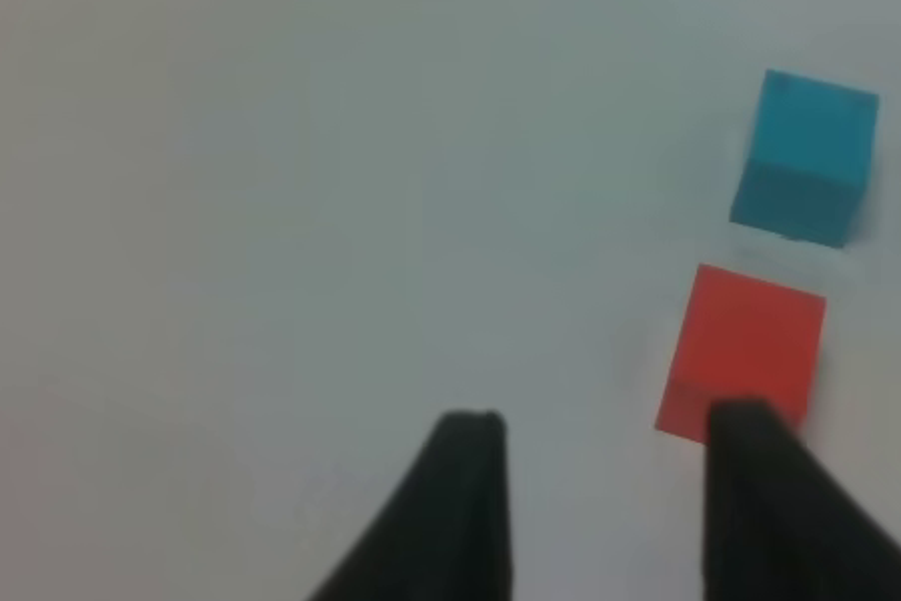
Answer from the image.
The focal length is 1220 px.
From the camera's perspective, should a hand pushing the blue block at (809, 153) sideways away from the gripper start on its right or left side? left
Sorting by position in the frame with the highest in the image listed first, which of the blue block at (809, 153) or the red block at (745, 349) comes first? the blue block
